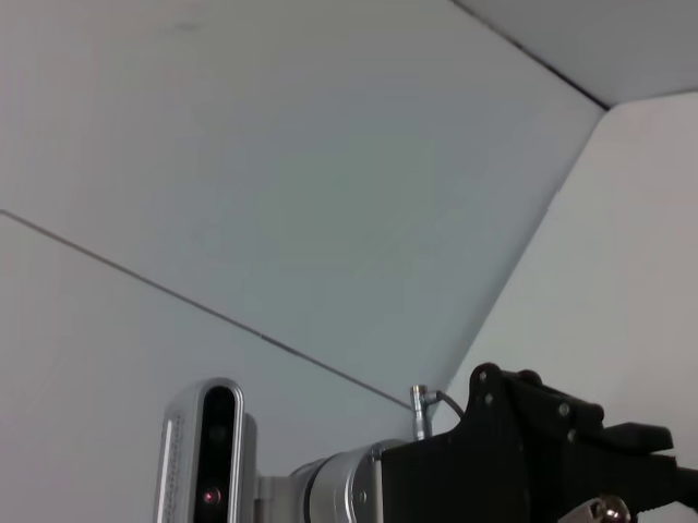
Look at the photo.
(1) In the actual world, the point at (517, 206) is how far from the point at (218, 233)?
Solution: 329 mm
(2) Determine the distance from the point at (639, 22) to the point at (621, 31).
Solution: 25 mm
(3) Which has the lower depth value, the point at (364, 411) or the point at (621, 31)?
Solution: The point at (621, 31)
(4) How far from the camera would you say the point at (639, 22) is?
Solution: 557 mm
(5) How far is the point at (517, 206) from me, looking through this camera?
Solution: 739 mm
